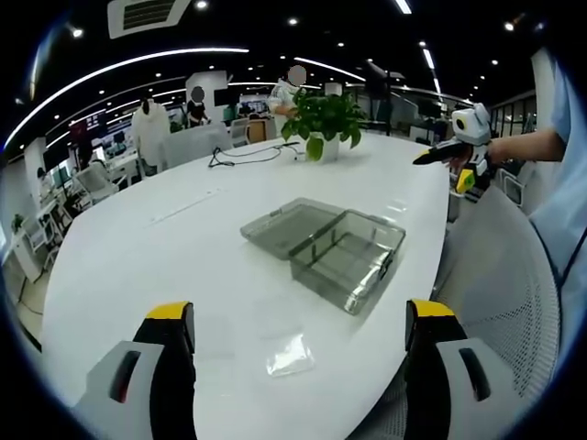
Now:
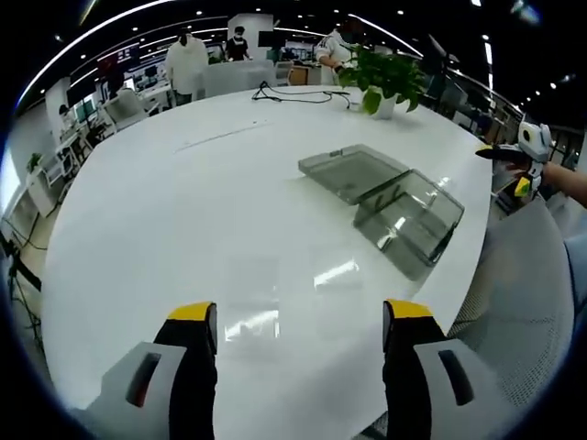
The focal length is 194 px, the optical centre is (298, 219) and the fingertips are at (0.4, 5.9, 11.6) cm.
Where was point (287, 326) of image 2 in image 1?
[241, 373]
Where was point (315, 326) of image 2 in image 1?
[263, 371]
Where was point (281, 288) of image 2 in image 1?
[232, 342]
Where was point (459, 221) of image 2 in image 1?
[399, 246]
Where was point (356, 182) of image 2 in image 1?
[289, 239]
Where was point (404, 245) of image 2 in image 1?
[344, 284]
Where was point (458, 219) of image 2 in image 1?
[397, 244]
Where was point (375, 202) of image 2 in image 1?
[311, 252]
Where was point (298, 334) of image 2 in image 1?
[250, 378]
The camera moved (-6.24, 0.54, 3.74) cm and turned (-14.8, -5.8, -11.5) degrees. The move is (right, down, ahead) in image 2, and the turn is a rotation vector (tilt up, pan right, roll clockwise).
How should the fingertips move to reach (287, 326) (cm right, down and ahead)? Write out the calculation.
Match in image 1: (241, 373)
Lens distortion: too large to triangulate
Estimated depth ≈ 16.0 cm
Right of the camera ≈ -1.0 cm
Down from the camera ≈ 10.0 cm
From the fingertips = (right, down, depth) − fingertips = (-1.0, 10.0, 16.0) − (0.4, 5.9, 11.6) = (-1.4, 4.1, 4.4) cm
If I closed now, would that point be between the fingertips? no
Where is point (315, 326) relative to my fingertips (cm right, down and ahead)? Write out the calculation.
Match in image 1: (263, 371)
Lens distortion: too large to triangulate
Estimated depth ≈ 16.1 cm
Right of the camera ≈ 1.6 cm
Down from the camera ≈ 10.1 cm
From the fingertips = (right, down, depth) − fingertips = (1.6, 10.1, 16.1) − (0.4, 5.9, 11.6) = (1.2, 4.2, 4.5) cm
If I closed now, would that point be between the fingertips? no
